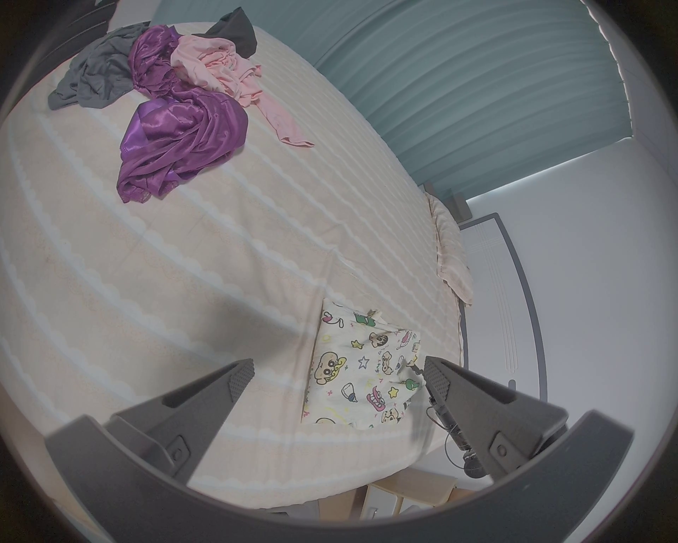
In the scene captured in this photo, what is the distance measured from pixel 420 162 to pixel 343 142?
3.578 feet

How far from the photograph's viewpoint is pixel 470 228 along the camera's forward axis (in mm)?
1230

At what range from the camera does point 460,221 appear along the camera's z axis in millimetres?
1316

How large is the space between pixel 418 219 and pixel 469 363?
855mm

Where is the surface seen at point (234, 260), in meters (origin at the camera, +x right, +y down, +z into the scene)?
(-0.133, -0.015, 0.218)

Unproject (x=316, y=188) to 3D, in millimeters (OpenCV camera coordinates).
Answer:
(-46, -176, 366)

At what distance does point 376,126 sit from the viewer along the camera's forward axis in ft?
3.585

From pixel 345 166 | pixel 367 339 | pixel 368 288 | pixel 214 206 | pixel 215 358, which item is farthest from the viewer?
pixel 345 166

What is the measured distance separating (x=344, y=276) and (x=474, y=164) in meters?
1.628

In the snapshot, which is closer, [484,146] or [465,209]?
[484,146]

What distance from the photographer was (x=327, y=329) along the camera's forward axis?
26.6 centimetres

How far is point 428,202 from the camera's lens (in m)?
1.168

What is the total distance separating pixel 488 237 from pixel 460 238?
21.4cm

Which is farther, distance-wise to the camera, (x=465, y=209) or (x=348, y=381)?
(x=465, y=209)

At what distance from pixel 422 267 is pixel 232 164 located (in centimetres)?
68.3

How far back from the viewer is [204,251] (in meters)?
0.193

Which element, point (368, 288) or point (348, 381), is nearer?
point (348, 381)

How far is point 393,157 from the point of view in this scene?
3.089 feet

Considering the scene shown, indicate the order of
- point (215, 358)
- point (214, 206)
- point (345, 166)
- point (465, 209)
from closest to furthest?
point (215, 358) < point (214, 206) < point (345, 166) < point (465, 209)

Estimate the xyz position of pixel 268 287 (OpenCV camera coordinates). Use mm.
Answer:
(-95, 21, 242)

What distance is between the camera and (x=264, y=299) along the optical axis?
0.232 m

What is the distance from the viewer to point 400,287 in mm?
507

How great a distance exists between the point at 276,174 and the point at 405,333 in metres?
0.411
